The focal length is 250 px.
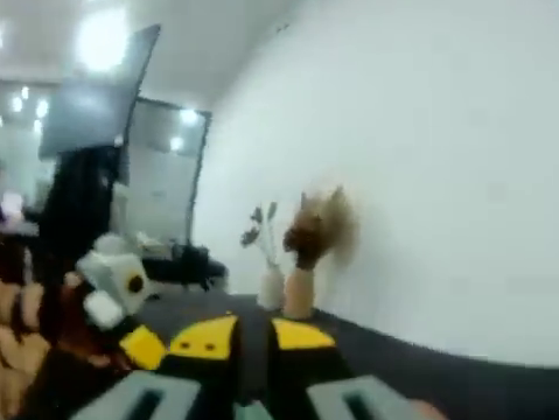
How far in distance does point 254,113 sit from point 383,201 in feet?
3.670

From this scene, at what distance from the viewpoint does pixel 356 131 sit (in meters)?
0.714

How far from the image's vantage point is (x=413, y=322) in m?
0.458

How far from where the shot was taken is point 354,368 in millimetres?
348

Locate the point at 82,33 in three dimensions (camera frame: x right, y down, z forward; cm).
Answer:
(-166.4, -155.3, 117.0)

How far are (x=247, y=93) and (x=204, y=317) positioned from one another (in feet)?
5.136

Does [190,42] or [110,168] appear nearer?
[110,168]

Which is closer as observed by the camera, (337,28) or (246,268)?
(337,28)

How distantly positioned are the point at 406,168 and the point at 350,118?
286 mm

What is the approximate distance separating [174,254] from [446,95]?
60.05 inches

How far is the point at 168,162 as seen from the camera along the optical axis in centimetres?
247.7

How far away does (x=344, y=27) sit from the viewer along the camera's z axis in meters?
0.782

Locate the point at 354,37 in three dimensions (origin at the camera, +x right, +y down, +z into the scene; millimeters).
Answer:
(304, -649, 739)

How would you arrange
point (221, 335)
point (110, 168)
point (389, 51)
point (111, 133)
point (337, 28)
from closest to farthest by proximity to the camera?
point (221, 335)
point (111, 133)
point (389, 51)
point (337, 28)
point (110, 168)

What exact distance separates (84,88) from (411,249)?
1.069 m

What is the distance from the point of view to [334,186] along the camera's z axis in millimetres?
774

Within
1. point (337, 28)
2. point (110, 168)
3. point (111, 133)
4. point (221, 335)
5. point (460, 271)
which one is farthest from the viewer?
point (110, 168)

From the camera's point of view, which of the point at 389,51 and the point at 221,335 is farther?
the point at 389,51

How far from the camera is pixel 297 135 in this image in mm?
1014

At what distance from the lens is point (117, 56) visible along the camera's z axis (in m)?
0.510

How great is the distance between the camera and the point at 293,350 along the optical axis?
3.29 inches

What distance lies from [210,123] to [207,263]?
5.960ft

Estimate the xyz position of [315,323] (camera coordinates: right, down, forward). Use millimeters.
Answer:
(101, 299, 595)
